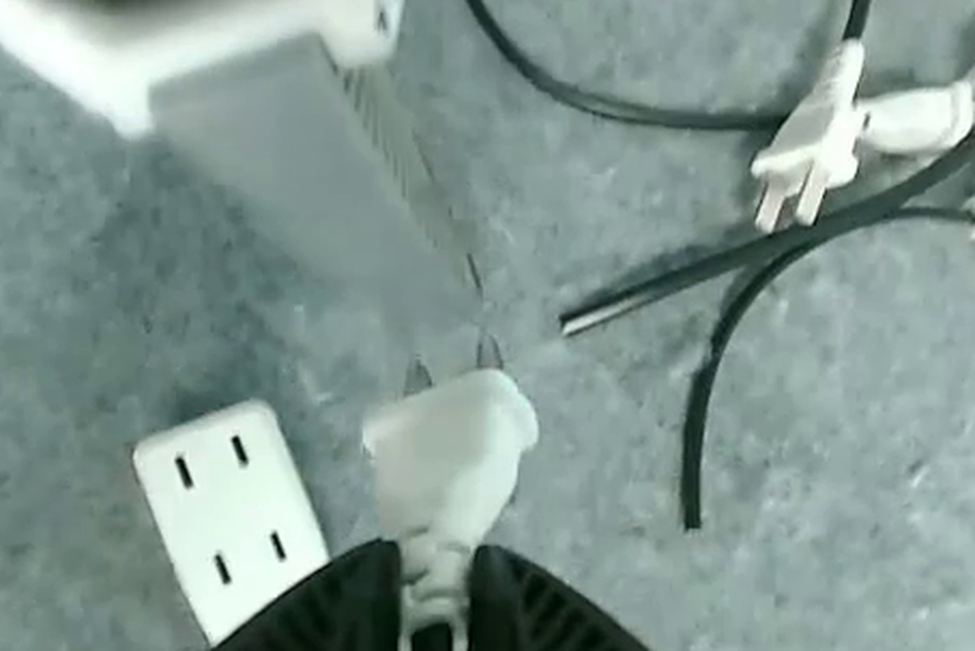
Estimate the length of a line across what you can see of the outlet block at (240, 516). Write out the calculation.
Real size ~ 3.0 cm
Endpoints: (166, 546), (305, 490)
Size in the image = sqrt((305 - 166)**2 + (546 - 490)**2) = 150 px
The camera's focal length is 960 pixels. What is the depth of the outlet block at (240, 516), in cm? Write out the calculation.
Distance = focal length * real size / size in the image = 960 * 3.0 / 150 = 19.2 cm
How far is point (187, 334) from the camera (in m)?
0.220
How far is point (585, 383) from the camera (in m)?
0.236
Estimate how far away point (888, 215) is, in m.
0.253
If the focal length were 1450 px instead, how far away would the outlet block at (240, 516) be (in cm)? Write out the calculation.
Distance = focal length * real size / size in the image = 1450 * 3.0 / 150 = 29.0 cm
